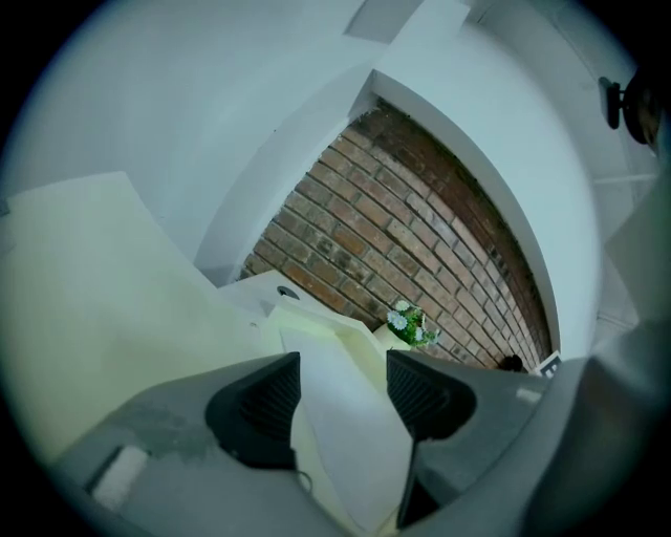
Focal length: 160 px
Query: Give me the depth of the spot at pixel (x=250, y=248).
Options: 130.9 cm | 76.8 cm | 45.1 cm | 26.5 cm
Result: 45.1 cm
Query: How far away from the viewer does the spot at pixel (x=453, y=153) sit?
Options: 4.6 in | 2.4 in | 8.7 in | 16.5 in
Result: 16.5 in
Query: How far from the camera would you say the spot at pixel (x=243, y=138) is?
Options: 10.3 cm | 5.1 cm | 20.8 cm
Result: 20.8 cm
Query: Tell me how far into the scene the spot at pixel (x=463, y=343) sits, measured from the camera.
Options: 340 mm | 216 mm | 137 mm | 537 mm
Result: 537 mm
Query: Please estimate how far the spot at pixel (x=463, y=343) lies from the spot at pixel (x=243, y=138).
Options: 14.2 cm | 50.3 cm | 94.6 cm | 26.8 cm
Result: 94.6 cm
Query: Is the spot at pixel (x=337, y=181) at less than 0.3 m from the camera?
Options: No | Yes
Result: No
